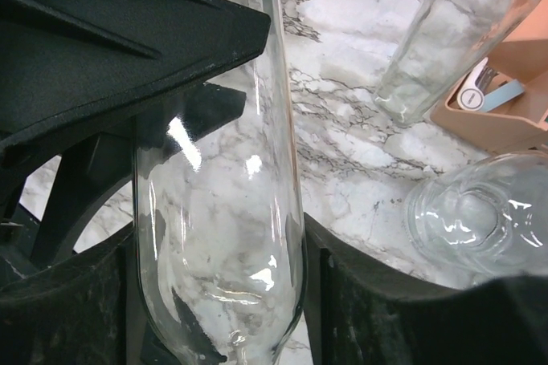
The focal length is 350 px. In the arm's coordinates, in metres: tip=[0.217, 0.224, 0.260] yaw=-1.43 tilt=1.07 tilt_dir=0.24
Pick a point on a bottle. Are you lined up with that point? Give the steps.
Bottle: at (472, 11)
Where the gripper would land, going straight down: (227, 218)
Gap right in the picture ≈ 0.134 m
Gap up in the picture ≈ 0.122 m
Picture right, in the arm's axes = (cos(yaw), sin(yaw)) = (cos(-1.43), sin(-1.43)) = (0.140, -0.990)
Picture up, in the arm's axes = (-sin(yaw), cos(yaw)) = (0.990, 0.140)
Move = gap right · picture right + gap up · picture up = 0.134 · (0.140, -0.990) + 0.122 · (0.990, 0.140) = (0.140, -0.116) m
Target = tip + move = (0.217, 0.224) + (0.140, -0.116) = (0.357, 0.108) m
Distance to move = √(0.140² + (-0.116)²) = 0.182 m
Lined up (within 0.02 m)? 0.182 ≥ 0.02, so no
